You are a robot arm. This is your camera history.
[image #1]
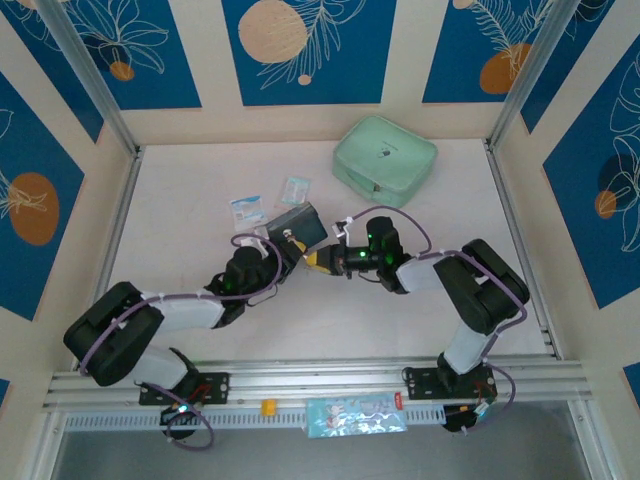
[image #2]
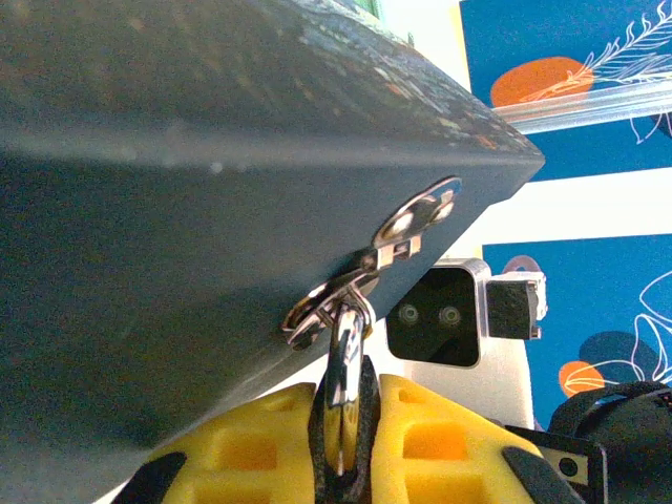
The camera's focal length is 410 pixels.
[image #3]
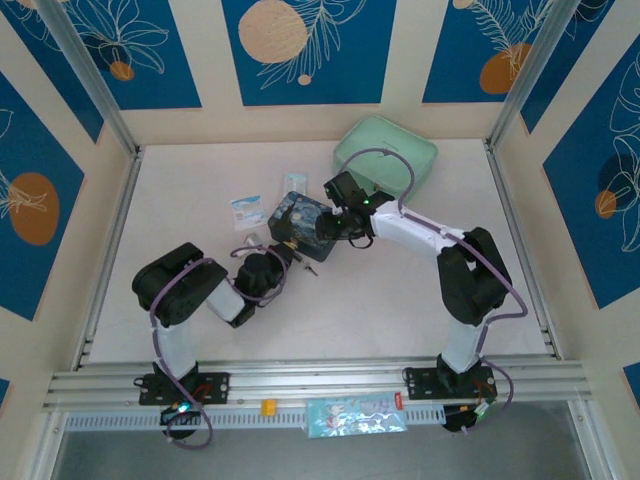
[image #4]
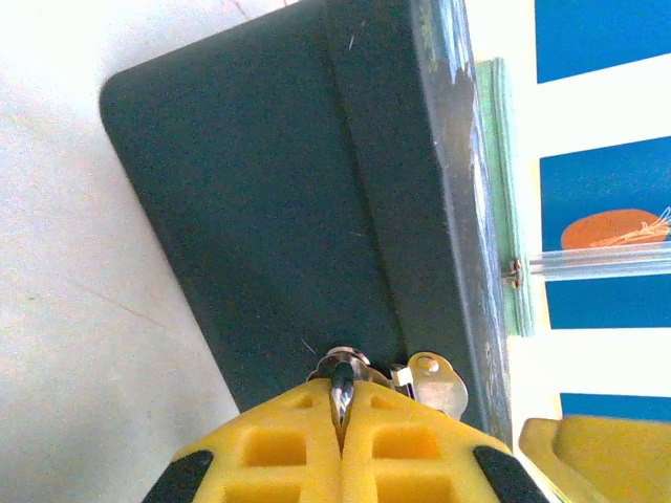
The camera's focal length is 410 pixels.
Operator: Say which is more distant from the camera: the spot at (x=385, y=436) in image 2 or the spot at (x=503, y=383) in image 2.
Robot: spot at (x=503, y=383) in image 2
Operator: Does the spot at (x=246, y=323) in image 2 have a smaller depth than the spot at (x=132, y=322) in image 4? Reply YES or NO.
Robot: YES
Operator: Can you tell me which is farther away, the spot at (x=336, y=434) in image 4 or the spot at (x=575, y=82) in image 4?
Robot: spot at (x=575, y=82) in image 4
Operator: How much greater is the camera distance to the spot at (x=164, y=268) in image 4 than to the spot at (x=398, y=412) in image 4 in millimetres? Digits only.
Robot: 30
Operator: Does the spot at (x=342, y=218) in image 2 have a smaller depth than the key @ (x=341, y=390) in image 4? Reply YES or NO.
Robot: YES
